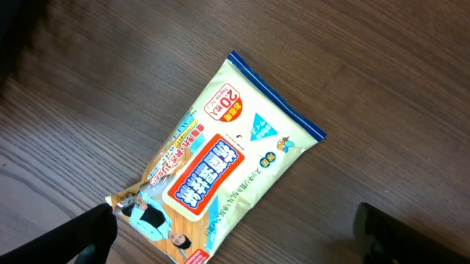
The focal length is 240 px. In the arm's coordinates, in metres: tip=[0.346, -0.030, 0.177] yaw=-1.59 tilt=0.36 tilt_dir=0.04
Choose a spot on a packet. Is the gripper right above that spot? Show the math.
Packet: pixel (240, 136)
Spot straight below the gripper: (236, 149)
Offset right in the picture ≈ 0.005 m
Offset up in the picture ≈ 0.014 m
Picture right, in the arm's axes = (cos(yaw), sin(yaw)) = (cos(-1.59), sin(-1.59)) = (-0.019, -1.000)
Picture up, in the arm's axes = (-sin(yaw), cos(yaw)) = (1.000, -0.019)
Move = offset right × picture right + offset up × picture up = 0.005 × (-0.019, -1.000) + 0.014 × (1.000, -0.019) = (0.014, -0.005) m
Target = tip + move = (0.346, -0.030) + (0.014, -0.005) = (0.360, -0.035) m
Distance to move = √(0.014² + (-0.005)²) = 0.015 m
Lined up (within 0.02 m)? 0.015 < 0.02, so yes
